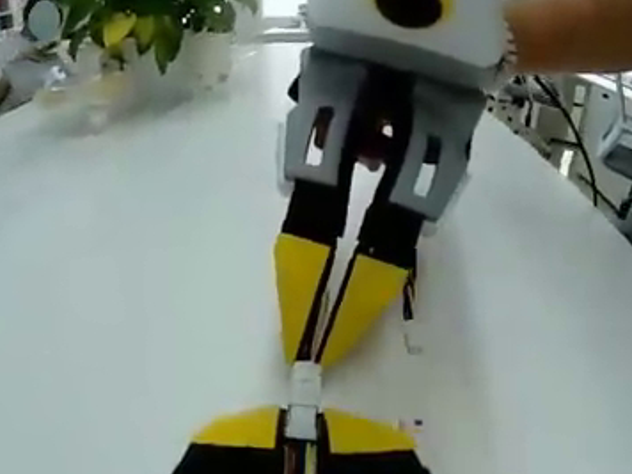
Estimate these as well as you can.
> how far away is the spot at pixel (181, 107) from the spot at pixel (492, 235)
(in centimeters) Reply in plain English.
Measured in 3D, the distance from the spot at pixel (492, 235) to the spot at pixel (181, 107) is 49.9 cm.
> how much further back is the spot at pixel (146, 261) compared to the spot at pixel (142, 325)
(in centimeters) Reply in plain English.
The spot at pixel (146, 261) is farther from the camera than the spot at pixel (142, 325) by 4.4 cm.
> camera-to-spot at pixel (492, 235) minus camera-to-spot at pixel (441, 32)? (in centimeters) Reply in plain English.
Depth-wise, the spot at pixel (492, 235) exceeds the spot at pixel (441, 32) by 13.8 cm.
> Tell me the distance from the viewpoint to the spot at pixel (577, 93). (in centimeters) Reply in plain English.
The camera's distance to the spot at pixel (577, 93) comes out to 261.5 cm.
